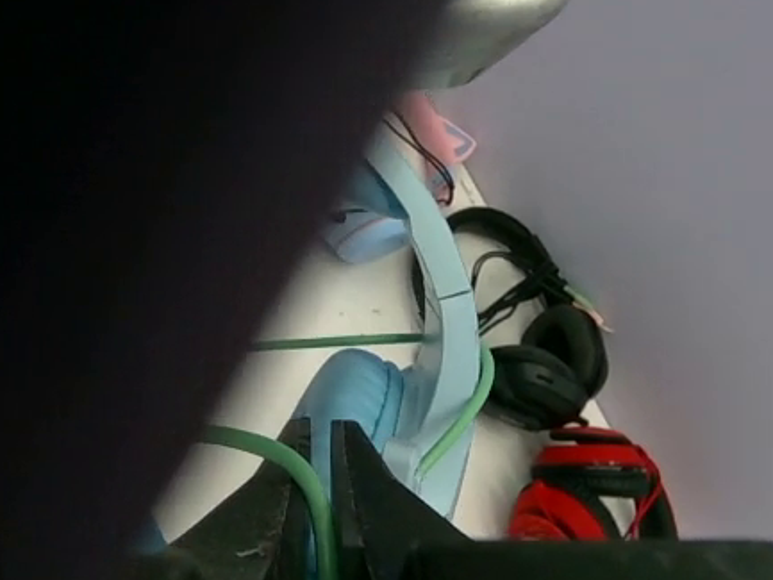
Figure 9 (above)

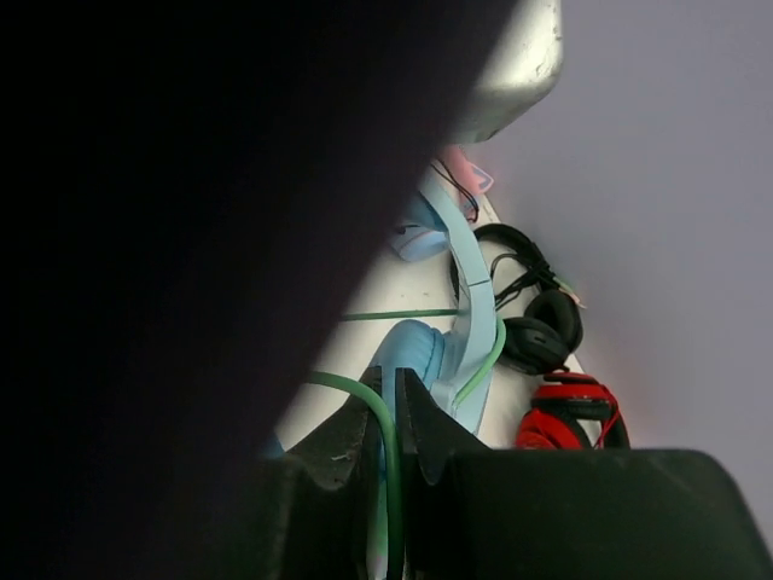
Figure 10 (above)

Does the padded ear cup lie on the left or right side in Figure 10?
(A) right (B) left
(A) right

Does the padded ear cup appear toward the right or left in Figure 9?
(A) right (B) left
(A) right

